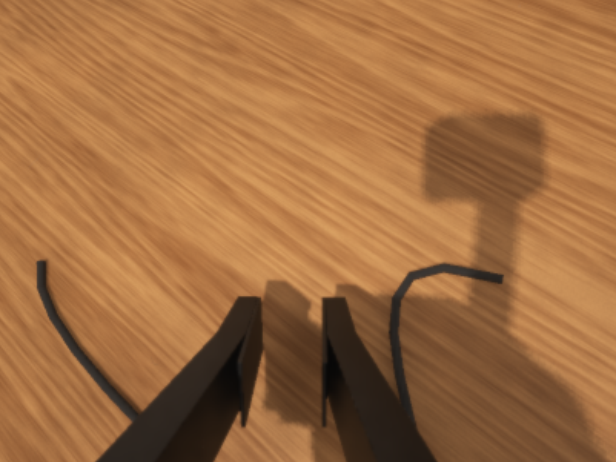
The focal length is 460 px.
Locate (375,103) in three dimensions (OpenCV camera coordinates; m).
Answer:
(0.031, -0.057, 0.209)

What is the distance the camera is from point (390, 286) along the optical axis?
17.5 cm

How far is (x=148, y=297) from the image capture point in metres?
0.196

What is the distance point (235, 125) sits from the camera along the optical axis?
0.222 metres

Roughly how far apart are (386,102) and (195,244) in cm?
10.5

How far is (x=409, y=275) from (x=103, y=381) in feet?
0.412

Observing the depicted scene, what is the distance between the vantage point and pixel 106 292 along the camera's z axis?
202 millimetres

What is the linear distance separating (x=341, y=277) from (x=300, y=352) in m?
0.033

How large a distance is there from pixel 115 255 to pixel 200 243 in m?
0.040

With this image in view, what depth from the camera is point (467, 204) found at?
7.11 inches

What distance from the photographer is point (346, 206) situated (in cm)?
19.2

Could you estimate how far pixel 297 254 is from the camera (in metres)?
0.189

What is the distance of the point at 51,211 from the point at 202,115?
0.085 metres

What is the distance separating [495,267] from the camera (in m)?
0.169

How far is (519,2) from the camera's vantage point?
213 millimetres

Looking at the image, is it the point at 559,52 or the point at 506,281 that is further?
the point at 559,52

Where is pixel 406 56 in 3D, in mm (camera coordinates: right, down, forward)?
(46, -81, 215)

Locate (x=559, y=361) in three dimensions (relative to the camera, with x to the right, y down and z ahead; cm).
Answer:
(8.5, 4.4, 15.2)

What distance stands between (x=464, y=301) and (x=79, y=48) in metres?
0.248
